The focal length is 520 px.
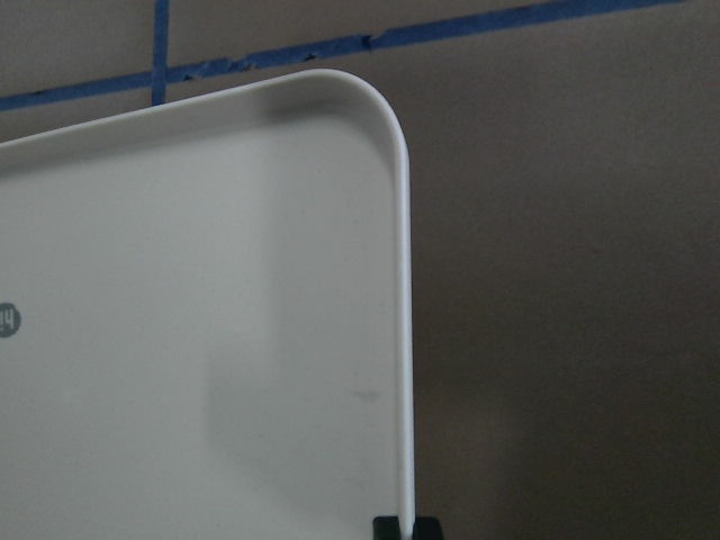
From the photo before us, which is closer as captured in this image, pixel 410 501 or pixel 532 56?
pixel 410 501

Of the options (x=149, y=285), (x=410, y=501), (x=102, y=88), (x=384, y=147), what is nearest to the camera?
(x=410, y=501)

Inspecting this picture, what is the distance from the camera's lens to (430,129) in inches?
10.08

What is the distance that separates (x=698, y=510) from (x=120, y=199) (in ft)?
0.896

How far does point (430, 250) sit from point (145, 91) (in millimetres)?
200

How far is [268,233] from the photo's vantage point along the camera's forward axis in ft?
0.666

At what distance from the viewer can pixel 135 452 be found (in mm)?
216

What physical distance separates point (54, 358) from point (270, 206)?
12.6 cm

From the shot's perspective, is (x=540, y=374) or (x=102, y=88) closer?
(x=540, y=374)

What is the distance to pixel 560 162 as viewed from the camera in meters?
0.235

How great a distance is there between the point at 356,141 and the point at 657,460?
0.585 feet

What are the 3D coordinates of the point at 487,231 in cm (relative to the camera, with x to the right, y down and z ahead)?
(5.9, -1.7, 24.3)

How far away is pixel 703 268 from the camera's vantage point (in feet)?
0.702

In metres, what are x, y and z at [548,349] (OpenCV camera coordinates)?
(0.083, 0.036, 0.230)

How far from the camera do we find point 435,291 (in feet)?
0.812

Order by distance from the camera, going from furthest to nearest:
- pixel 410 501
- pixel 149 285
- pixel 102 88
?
pixel 102 88, pixel 149 285, pixel 410 501

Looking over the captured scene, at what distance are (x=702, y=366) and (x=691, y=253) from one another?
0.152ft

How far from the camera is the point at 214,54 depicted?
0.985 ft

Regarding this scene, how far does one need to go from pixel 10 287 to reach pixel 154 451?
112 millimetres

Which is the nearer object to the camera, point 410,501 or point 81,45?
point 410,501

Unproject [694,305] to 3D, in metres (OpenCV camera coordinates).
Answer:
(0.137, 0.015, 0.214)

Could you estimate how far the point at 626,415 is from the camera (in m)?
0.218

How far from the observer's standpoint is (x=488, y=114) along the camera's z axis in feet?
0.813
